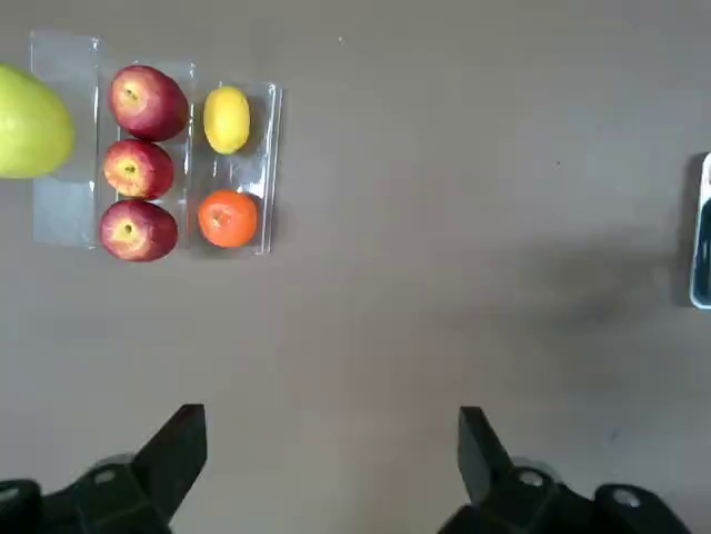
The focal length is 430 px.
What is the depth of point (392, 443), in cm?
65.6
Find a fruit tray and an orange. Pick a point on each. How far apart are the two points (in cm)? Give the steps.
Fruit tray: pixel (78, 66), depth ≈ 47.7 cm
Orange: pixel (228, 211), depth ≈ 54.7 cm
Gap across the image ≈ 21.3 cm
Depth gap = 54.7 − 47.7 = 7.0 cm
Straight-line distance = √(gap across the image² + depth gap²) = √(21.3² + 7.0²) = 22.4 cm
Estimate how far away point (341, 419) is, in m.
0.659
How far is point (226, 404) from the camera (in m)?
0.674
